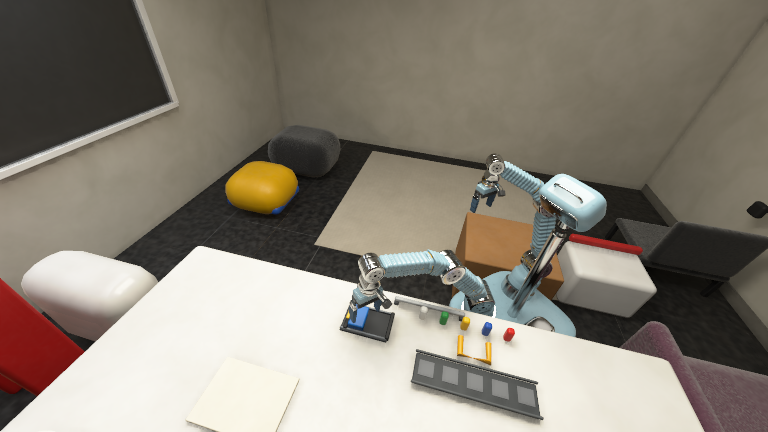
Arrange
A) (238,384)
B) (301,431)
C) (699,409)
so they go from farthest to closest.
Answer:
(699,409) > (238,384) > (301,431)

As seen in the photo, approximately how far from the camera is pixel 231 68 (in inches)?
118.39

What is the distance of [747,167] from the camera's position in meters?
2.375

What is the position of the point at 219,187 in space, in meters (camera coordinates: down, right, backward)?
(-0.289, -1.667, -3.026)

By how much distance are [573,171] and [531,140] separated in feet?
2.167

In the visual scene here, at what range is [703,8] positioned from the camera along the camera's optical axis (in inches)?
98.93

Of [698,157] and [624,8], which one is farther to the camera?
[698,157]

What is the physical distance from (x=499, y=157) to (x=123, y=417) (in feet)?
4.985

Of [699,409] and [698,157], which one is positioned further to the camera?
[698,157]

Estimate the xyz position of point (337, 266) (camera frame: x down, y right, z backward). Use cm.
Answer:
(39.2, -36.1, -231.8)

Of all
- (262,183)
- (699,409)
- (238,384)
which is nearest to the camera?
(238,384)

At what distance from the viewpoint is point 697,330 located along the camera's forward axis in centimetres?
208.0

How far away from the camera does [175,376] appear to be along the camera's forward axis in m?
0.947

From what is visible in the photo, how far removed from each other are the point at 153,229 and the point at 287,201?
3.610 feet

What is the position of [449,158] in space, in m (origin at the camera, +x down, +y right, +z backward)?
(-0.740, 0.843, -3.844)

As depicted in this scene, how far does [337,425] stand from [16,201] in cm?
216.4

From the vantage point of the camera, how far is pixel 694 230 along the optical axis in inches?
78.45

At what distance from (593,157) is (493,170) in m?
2.986

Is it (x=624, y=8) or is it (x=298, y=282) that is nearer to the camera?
(x=298, y=282)

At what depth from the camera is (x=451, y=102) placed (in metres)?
3.451

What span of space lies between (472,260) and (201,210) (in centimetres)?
240.5

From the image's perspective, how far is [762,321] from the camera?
206.1 centimetres

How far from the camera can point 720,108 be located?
272.1 centimetres
